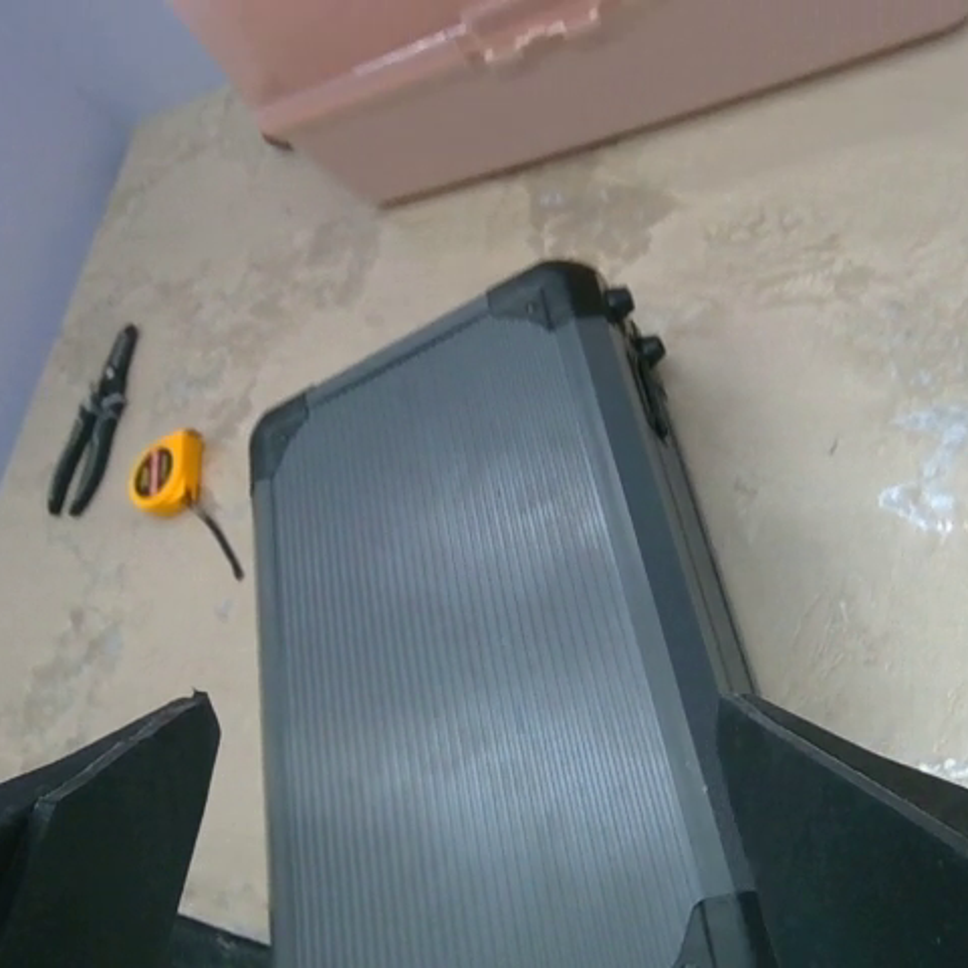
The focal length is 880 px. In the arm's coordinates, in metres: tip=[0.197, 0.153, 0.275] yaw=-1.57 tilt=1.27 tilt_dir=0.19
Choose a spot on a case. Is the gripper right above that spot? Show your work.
Case: pixel (503, 650)
Going straight down, the gripper lands at: (820, 846)
Gap right in the picture ≈ -0.086 m
Gap up in the picture ≈ 0.070 m
Picture right, in the arm's axes = (cos(yaw), sin(yaw)) = (cos(-1.57), sin(-1.57)) = (0.001, -1.000)
Picture up, in the arm's axes = (-sin(yaw), cos(yaw)) = (1.000, 0.001)
Move = gap right * picture right + gap up * picture up = -0.086 * (0.001, -1.000) + 0.070 * (1.000, 0.001) = (0.070, 0.086) m
Goal = tip + move = (0.197, 0.153) + (0.070, 0.086) = (0.267, 0.239) m
Distance to move = sqrt(0.070^2 + 0.086^2) = 0.111 m
Lined up (within 0.02 m)? 0.111 >= 0.02, so no
